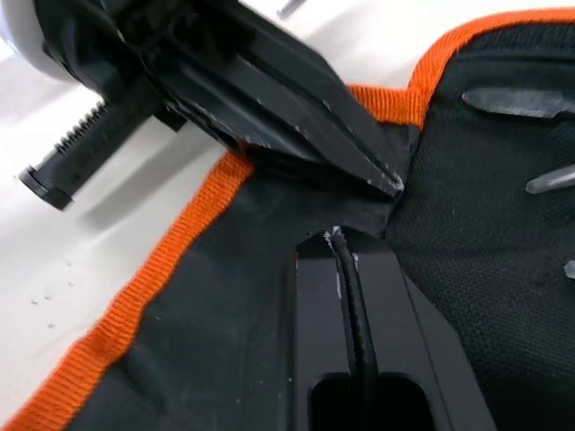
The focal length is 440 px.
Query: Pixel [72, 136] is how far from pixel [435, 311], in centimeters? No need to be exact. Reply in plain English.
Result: A straight line from pixel [435, 311] to pixel [72, 136] would be 10 cm long.
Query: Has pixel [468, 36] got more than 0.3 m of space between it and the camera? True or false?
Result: False.
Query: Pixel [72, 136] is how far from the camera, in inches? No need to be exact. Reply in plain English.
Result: The camera is separated from pixel [72, 136] by 4 in.
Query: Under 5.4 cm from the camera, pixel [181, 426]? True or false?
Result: False.
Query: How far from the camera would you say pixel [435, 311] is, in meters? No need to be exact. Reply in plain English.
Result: Looking through the camera, pixel [435, 311] is about 0.07 m away.
